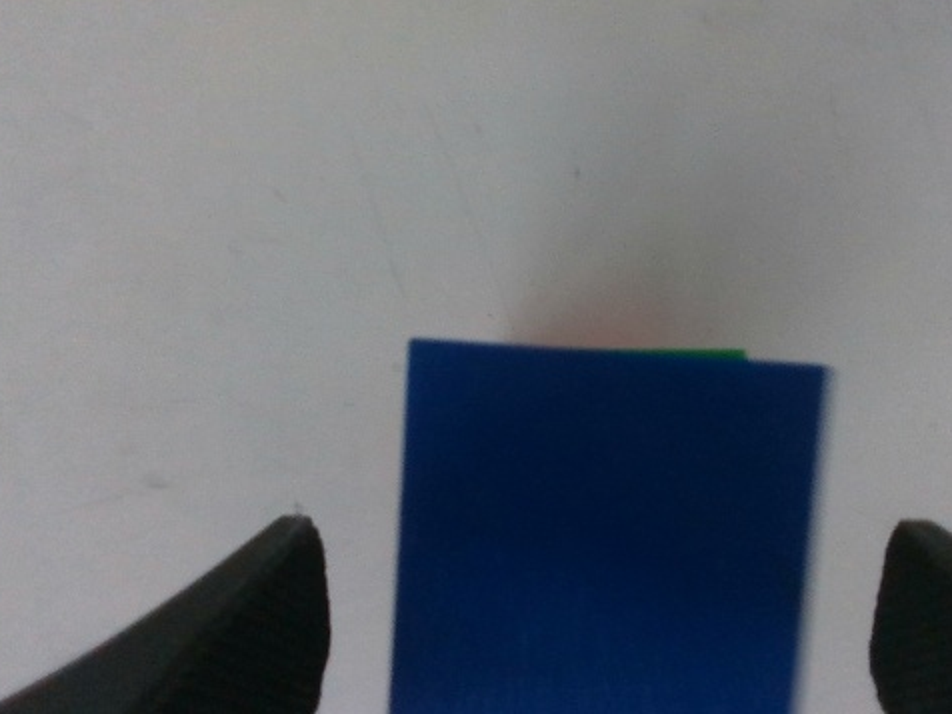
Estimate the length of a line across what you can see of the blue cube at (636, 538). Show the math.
Real size ≈ 7.3 cm
Endpoints: (401, 526), (808, 548)
Size in the image = √((808 − 401)² + (548 − 526)²) = 408 px
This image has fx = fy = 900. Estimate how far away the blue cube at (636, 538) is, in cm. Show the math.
Distance = focal length × real size / size in the image = 900 × 7.3 / 408 = 16.1 cm
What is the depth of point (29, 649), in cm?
26.6
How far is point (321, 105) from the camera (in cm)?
26.6
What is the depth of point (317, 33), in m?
0.266
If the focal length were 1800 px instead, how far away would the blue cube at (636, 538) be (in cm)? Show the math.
Distance = focal length × real size / size in the image = 1800 × 7.3 / 408 = 32.2 cm
